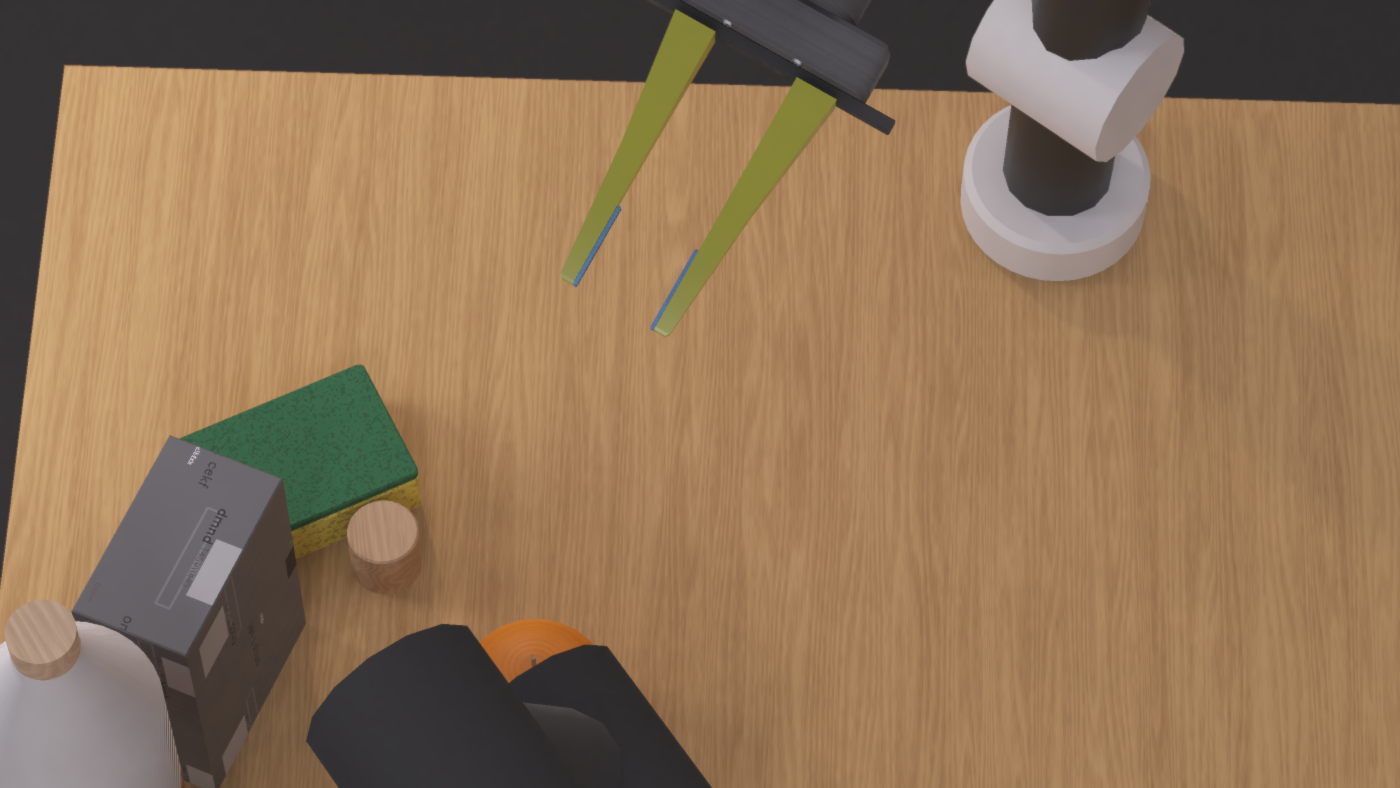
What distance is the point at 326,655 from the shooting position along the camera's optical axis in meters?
2.133

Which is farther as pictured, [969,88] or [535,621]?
[969,88]

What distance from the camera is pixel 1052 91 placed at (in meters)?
2.113

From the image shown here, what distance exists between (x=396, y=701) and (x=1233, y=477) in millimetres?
582

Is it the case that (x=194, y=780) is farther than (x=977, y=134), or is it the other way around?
(x=977, y=134)

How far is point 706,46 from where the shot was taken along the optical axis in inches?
71.35

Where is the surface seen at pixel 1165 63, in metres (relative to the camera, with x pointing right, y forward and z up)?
(0.232, 2.131, 0.165)

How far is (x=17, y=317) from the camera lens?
3000 mm

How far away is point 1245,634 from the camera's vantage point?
214.3 centimetres

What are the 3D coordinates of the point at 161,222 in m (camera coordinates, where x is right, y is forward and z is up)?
(-0.285, 2.257, 0.091)

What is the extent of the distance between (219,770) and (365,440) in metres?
0.186

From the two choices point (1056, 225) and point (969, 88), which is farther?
point (969, 88)

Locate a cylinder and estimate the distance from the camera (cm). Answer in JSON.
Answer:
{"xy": [384, 547], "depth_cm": 212.3}

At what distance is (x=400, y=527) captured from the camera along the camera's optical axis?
6.984ft

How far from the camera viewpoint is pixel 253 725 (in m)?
2.114

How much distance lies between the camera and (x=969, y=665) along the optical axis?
213.3 centimetres

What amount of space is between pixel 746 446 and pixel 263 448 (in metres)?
0.248

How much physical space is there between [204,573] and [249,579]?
0.037m
